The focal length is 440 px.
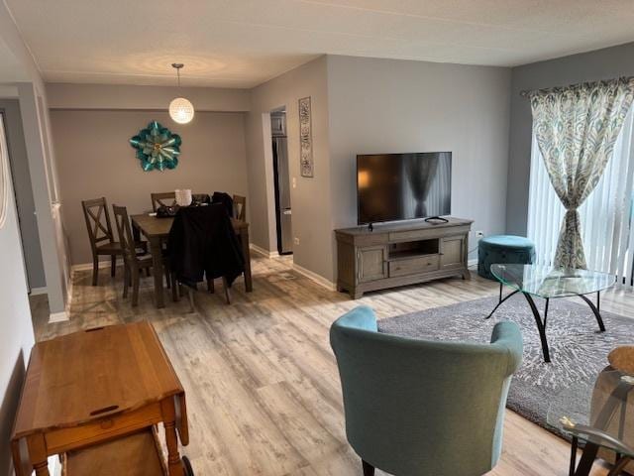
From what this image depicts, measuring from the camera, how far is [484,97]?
5.38 m

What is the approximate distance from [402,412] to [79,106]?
18.8 ft

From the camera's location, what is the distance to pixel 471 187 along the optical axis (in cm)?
550

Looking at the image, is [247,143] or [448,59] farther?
[247,143]

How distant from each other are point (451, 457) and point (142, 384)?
3.79 feet

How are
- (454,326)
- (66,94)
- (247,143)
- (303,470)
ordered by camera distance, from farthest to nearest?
(247,143), (66,94), (454,326), (303,470)

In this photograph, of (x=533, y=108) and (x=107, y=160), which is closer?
(x=533, y=108)

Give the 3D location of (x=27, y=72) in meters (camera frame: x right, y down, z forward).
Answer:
(-2.28, -1.30, 3.50)

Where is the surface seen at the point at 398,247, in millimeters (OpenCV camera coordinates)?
(928, 107, 5051)

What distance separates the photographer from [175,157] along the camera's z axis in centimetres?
650

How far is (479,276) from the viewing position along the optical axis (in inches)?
207

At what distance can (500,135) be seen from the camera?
219 inches

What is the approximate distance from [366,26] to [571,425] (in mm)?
3040

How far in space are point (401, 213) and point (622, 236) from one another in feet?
7.17

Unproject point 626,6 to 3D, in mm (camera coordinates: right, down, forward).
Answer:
(2201, -1644, 3160)

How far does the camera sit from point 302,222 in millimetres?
5410

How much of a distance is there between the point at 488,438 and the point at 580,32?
3716mm

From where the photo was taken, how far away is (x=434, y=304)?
14.1ft

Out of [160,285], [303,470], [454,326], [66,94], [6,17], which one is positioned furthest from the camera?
[66,94]

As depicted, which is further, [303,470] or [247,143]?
[247,143]

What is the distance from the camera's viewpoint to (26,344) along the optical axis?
80.9 inches

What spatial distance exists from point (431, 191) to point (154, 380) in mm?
3921

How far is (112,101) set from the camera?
5.77m
